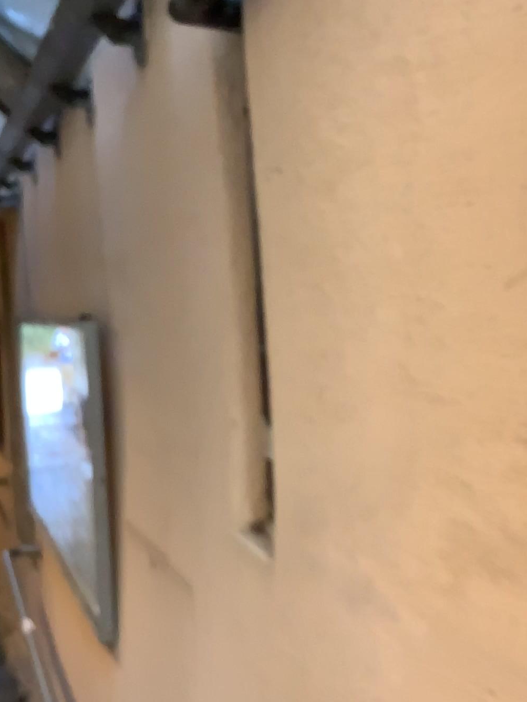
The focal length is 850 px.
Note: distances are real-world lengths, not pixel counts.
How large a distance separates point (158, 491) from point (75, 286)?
1.07m

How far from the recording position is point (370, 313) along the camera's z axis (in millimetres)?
962

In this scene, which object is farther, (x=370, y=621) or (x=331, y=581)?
(x=331, y=581)

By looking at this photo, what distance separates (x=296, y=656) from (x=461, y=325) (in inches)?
25.2

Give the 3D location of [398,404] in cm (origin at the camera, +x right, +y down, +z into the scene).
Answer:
(14, 6, 92)

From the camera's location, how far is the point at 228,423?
4.87 ft

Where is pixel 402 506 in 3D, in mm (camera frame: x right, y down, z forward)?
(148, 167, 919)

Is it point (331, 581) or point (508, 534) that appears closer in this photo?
point (508, 534)

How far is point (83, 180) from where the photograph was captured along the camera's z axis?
2563 mm

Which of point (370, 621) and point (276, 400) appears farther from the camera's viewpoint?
point (276, 400)

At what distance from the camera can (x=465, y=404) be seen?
797 mm

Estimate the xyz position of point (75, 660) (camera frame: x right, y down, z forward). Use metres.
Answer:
(-0.67, 1.11, 3.05)

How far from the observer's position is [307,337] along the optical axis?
3.70ft

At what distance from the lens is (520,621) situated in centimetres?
75

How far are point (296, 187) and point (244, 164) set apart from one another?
325 mm

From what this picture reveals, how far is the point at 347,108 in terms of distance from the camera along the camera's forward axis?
3.18ft

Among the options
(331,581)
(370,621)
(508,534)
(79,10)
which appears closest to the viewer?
(508,534)

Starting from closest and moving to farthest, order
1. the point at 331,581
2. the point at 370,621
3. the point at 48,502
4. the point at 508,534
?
the point at 508,534, the point at 370,621, the point at 331,581, the point at 48,502

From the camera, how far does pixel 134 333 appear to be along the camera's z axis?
2.11 meters

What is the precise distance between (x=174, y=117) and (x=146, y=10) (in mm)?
236

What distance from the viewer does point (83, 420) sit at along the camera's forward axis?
8.29 ft

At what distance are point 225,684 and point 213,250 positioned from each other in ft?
2.55

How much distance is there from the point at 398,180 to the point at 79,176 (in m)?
1.91
